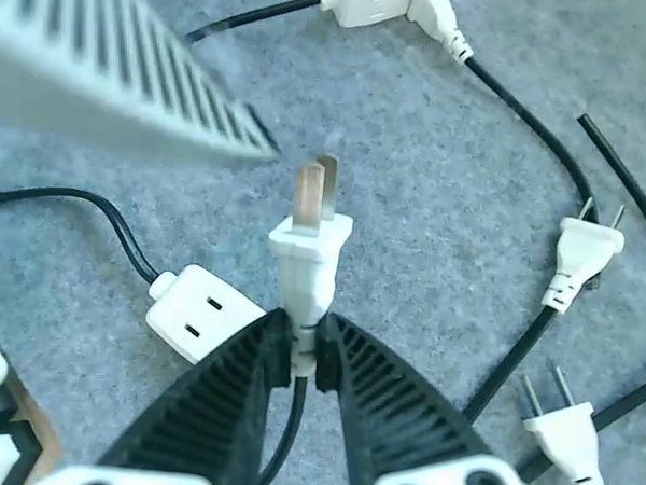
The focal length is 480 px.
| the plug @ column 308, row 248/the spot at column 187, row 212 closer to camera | The plug @ column 308, row 248 |
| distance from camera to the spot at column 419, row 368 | 18.9 cm |
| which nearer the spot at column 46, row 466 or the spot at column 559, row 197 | The spot at column 46, row 466 |
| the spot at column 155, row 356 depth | 19.1 cm |
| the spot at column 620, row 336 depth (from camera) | 19.3 cm |
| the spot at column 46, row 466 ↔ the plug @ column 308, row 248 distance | 14.5 cm |
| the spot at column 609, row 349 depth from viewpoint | 19.2 cm |
